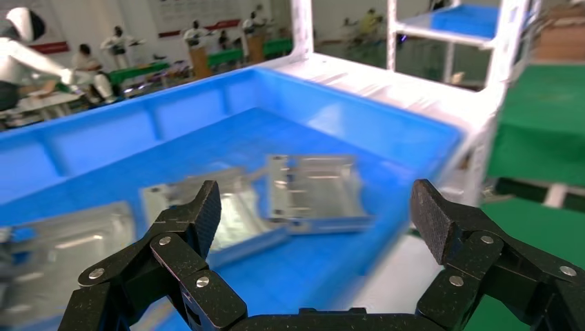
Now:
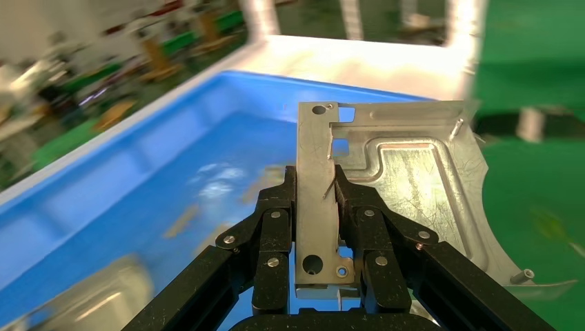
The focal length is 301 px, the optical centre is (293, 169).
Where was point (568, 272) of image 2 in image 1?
out of view
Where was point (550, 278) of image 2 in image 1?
out of view
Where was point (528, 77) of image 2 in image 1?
[558, 149]
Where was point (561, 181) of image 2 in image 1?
[580, 254]
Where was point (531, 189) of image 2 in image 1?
hidden
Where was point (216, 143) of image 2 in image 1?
[231, 130]
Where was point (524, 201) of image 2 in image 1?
hidden
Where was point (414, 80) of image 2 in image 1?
[438, 112]
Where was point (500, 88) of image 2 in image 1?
[527, 155]
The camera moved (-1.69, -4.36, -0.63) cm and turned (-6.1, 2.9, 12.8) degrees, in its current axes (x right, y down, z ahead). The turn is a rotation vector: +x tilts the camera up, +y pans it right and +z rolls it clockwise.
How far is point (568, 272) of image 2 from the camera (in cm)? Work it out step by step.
In image 1: out of view, so can't triangulate
Depth: about 45.8 cm
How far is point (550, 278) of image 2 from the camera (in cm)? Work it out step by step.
In image 1: out of view, so can't triangulate
Depth: about 45.7 cm
